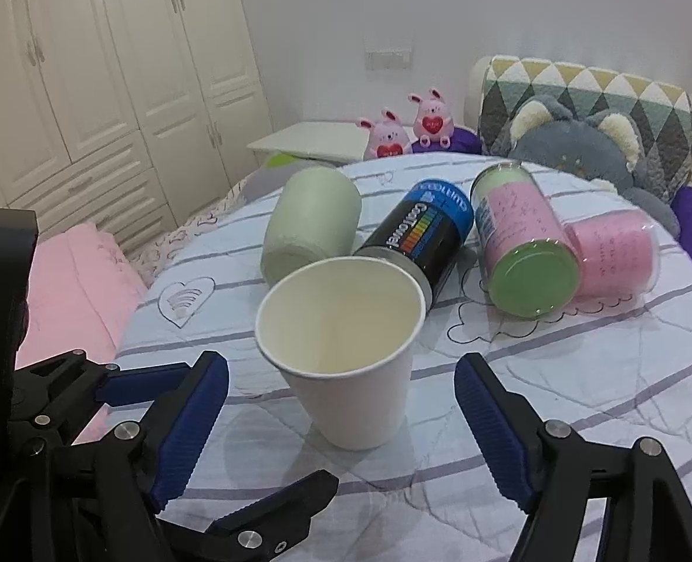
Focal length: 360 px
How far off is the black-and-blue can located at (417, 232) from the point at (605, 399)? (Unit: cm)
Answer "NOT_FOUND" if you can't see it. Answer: 16.5 centimetres
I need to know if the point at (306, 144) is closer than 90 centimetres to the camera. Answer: no
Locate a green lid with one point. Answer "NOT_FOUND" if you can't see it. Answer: (523, 250)
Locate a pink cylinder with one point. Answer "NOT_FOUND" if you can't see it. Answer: (617, 250)
